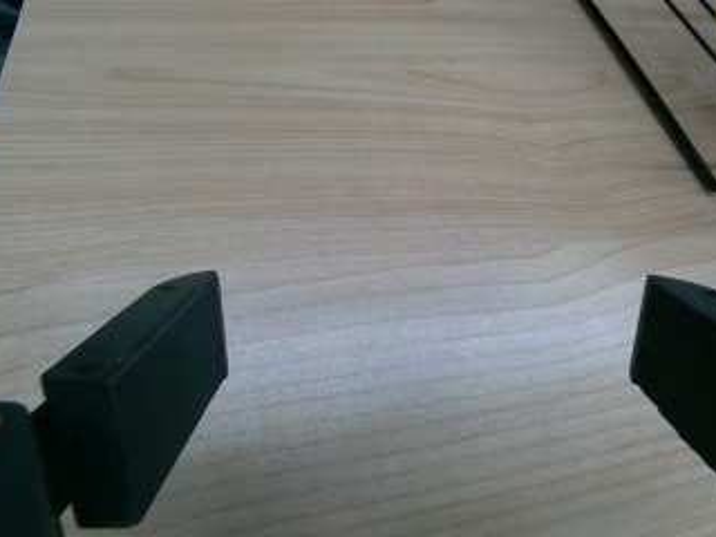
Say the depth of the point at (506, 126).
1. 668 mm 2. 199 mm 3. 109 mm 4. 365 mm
2.
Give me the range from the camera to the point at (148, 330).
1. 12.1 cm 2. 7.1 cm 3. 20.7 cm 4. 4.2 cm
2.
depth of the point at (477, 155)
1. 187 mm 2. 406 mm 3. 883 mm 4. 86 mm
1.
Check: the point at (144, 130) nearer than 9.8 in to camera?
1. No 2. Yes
2.
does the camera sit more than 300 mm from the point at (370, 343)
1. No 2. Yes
1.
